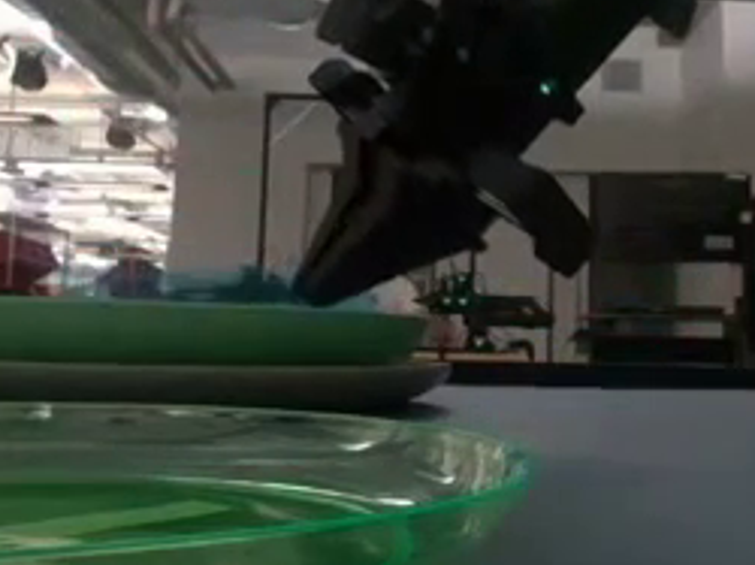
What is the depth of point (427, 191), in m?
0.40
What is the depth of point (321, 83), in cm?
48.1
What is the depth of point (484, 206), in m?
0.42
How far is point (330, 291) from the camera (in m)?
0.43
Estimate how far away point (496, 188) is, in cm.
35.8
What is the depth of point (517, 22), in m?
0.42
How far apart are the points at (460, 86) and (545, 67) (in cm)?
4.1
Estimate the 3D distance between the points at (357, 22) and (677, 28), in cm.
15.5
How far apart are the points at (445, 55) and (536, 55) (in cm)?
5.8
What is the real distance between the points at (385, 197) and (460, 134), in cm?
4.2
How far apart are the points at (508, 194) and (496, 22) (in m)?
0.10
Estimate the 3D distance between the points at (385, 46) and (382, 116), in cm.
6.7
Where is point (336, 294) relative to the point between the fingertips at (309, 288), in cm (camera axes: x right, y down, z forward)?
1.3, 0.2, -0.4
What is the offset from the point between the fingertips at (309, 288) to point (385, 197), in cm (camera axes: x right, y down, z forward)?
3.5, -4.0, -1.9
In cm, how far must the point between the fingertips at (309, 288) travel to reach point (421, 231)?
5.6
